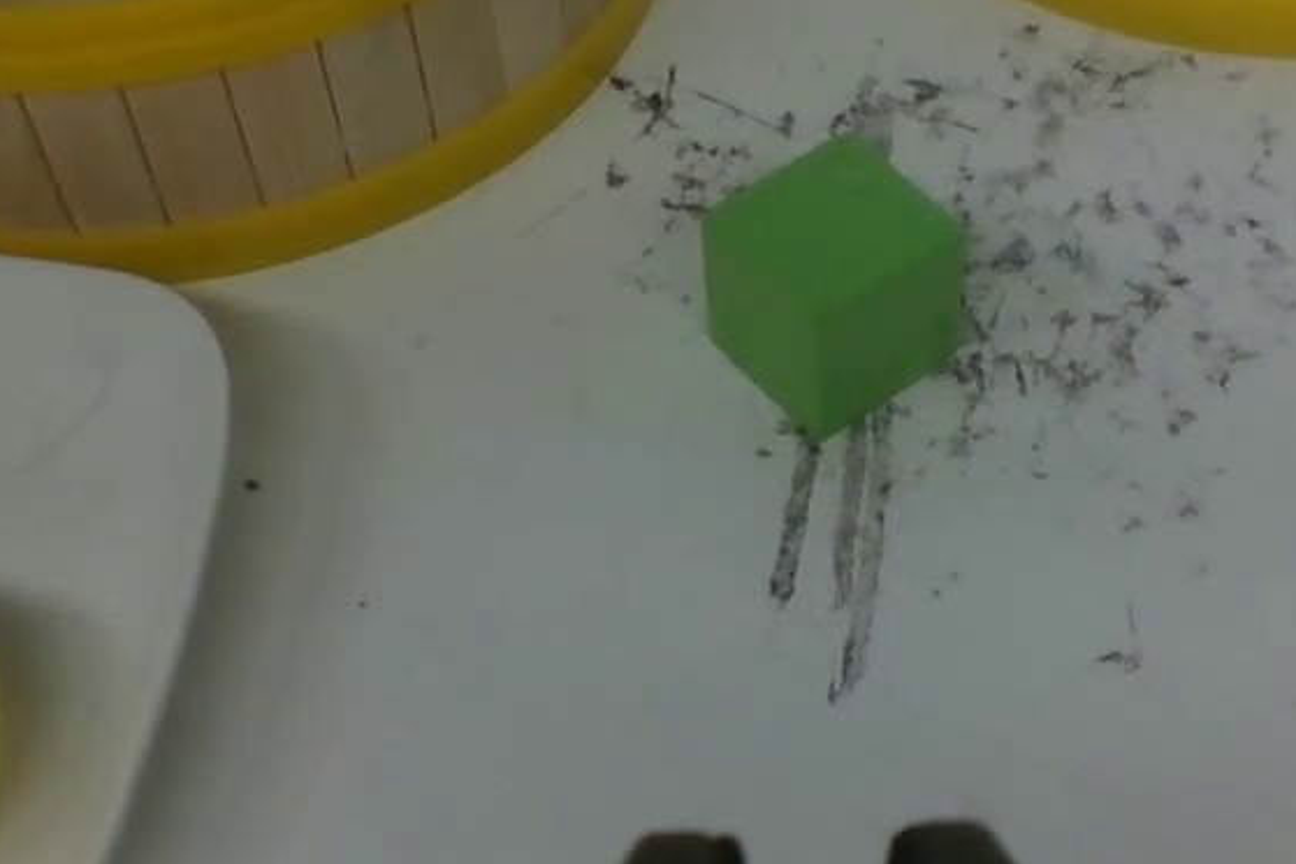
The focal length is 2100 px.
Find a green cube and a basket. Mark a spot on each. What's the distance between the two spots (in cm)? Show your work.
Green cube: at (828, 246), depth ≈ 36.6 cm
Basket: at (149, 38), depth ≈ 36.8 cm
Gap across the image ≈ 12.4 cm
Depth gap = 36.8 - 36.6 = 0.2 cm
Straight-line distance = √(gap across the image² + depth gap²) = √(12.4² + 0.2²) = 12.4 cm
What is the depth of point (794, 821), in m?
0.334
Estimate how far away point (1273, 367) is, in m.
0.389
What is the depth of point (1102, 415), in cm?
38.4
